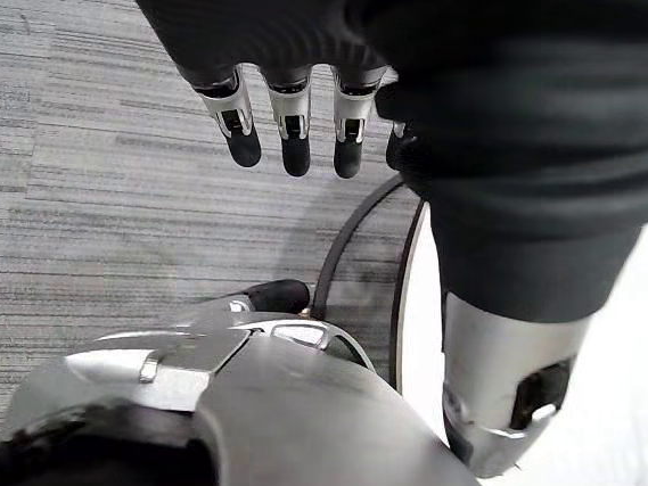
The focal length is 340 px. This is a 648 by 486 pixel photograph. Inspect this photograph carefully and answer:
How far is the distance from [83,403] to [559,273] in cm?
12.3

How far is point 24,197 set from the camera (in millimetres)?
559

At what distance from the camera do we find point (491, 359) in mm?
69

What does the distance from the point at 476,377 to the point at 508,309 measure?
0.068ft

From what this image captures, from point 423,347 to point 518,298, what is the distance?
217 millimetres

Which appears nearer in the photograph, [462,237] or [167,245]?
[462,237]

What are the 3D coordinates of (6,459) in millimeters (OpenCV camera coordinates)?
(-73, 50, 78)

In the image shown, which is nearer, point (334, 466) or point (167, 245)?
point (334, 466)

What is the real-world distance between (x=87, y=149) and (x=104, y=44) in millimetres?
187

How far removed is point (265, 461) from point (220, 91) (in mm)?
127

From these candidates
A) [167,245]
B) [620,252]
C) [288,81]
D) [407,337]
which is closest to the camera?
[620,252]

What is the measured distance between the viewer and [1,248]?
544 mm

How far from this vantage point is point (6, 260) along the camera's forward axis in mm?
543

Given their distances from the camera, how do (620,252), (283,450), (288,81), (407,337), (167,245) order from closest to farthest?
(620,252) < (283,450) < (288,81) < (407,337) < (167,245)

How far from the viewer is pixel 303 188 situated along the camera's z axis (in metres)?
0.622

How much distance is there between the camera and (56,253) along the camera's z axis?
0.553 meters

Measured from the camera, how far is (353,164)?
203 mm

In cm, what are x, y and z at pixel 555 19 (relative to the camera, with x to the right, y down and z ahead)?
(2.8, -2.7, 4.1)

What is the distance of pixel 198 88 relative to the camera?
0.133 m

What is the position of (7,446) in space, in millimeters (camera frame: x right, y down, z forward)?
(-77, 50, 83)

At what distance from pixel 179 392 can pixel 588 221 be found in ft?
0.344

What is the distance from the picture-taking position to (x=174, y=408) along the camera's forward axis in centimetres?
9.7
